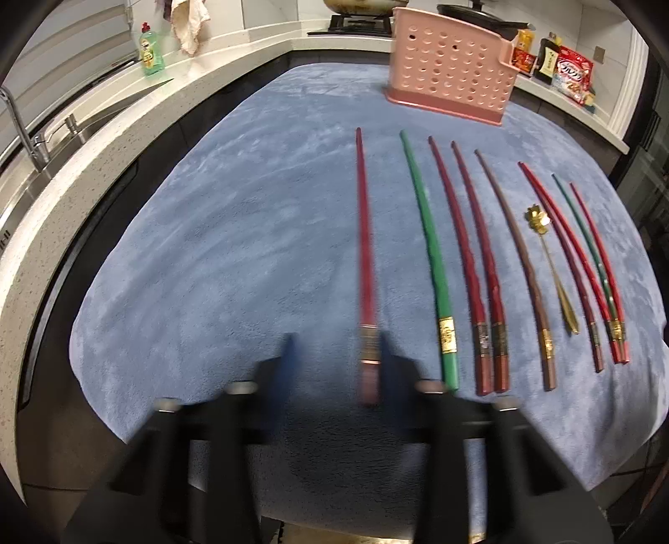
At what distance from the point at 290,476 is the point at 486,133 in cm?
39.8

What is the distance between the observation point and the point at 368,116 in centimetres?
25.9

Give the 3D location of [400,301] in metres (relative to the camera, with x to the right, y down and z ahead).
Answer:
(0.036, 0.017, 0.137)

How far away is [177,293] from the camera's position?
13.8 centimetres

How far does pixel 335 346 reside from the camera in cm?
12.4

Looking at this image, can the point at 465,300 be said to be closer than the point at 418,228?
Yes

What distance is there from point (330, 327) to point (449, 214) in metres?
0.119

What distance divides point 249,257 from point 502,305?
157 millimetres

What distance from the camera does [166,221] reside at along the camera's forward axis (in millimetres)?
171

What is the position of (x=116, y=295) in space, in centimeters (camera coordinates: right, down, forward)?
(-16.0, 1.7, 13.6)

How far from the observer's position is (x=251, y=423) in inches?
2.63

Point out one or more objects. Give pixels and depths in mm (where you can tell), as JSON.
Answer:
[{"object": "tap", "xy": [24, 139]}, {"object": "green soap bottle", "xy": [149, 51]}, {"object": "blue mat", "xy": [234, 234], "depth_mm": 162}, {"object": "gold spoon", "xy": [550, 268], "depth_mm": 150}, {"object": "pink perforated holder", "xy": [450, 67], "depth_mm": 229}]

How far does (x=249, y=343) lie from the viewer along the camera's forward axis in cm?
12.4

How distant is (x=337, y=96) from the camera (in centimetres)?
29.9

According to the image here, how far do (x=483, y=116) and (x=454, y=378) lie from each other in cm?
36.5

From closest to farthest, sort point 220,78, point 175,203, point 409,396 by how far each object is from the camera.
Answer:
point 409,396
point 175,203
point 220,78

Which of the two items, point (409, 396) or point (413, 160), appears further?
point (413, 160)

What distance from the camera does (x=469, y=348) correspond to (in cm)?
12.2
